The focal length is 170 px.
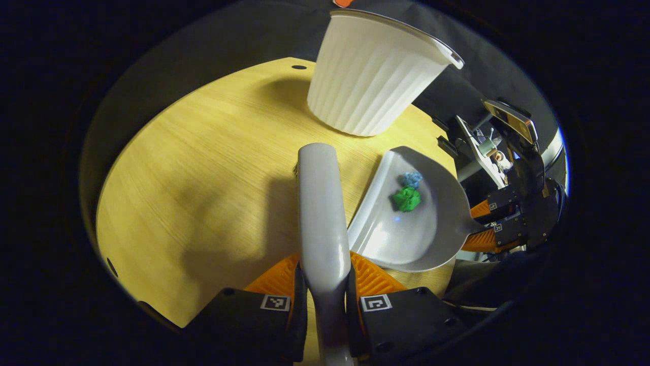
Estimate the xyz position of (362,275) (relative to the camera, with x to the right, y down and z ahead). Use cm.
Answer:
(2.6, 7.0, 9.4)

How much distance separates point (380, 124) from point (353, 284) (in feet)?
0.838

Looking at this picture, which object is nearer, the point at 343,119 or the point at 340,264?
the point at 340,264

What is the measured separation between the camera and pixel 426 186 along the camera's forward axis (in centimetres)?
26.2

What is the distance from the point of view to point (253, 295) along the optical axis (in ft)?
0.203

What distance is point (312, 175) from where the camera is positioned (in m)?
0.123

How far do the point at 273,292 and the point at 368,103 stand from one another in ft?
0.831

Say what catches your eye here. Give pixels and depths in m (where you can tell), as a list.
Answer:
- white ribbed garbage bin (370,75)
- dustpan (401,234)
- small broom (320,203): 0.113 m
- wooden desktop (203,178)

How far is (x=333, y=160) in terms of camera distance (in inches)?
5.32

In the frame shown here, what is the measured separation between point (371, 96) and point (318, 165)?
148 mm

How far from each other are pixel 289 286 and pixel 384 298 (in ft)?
0.186

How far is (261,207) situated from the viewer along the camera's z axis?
181mm

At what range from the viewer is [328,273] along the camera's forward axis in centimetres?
9.4

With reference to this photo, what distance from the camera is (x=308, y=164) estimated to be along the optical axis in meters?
0.128

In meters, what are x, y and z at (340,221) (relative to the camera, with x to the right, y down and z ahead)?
(0.012, 0.029, 0.112)

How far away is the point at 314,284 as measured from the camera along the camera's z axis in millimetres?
91

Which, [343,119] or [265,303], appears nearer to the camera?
[265,303]

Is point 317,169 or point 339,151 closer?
point 317,169
